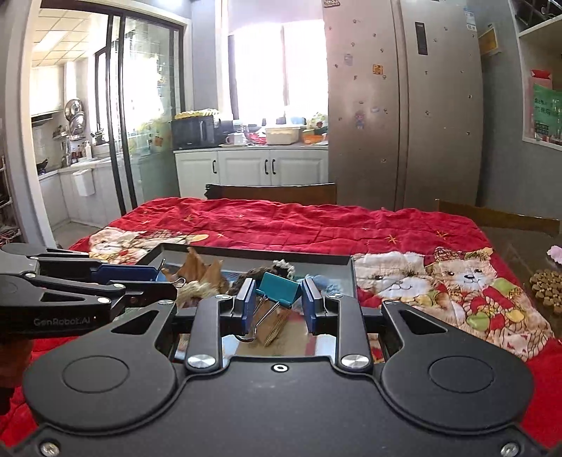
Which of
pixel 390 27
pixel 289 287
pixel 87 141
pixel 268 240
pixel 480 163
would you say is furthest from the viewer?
pixel 87 141

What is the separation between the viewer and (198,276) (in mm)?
356

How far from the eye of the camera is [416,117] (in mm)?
1174

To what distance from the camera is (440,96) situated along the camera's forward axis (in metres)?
1.08

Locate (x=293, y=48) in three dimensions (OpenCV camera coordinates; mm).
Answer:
(125, -1511, 1941)

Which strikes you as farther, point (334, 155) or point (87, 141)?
point (87, 141)

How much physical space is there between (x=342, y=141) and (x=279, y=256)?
1.13 m

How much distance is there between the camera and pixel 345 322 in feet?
0.25

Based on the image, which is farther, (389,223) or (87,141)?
(87,141)

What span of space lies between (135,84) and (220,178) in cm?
111.5

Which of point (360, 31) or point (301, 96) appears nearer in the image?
point (360, 31)

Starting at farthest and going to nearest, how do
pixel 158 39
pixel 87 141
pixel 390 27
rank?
pixel 87 141
pixel 158 39
pixel 390 27

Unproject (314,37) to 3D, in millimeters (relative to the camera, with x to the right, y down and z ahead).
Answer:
(306, -1572, 1838)

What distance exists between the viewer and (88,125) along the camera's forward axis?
114.70 inches

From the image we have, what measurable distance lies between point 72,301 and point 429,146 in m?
1.50

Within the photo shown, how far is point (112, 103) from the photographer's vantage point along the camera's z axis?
1.50m

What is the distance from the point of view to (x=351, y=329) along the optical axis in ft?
0.23

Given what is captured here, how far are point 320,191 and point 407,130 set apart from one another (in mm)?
782

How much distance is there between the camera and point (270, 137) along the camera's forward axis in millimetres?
1938

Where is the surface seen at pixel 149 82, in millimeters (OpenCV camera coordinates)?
(-1139, -1217, 1872)

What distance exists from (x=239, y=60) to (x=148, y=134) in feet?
3.55

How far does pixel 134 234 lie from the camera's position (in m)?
0.55

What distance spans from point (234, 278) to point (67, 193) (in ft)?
11.90
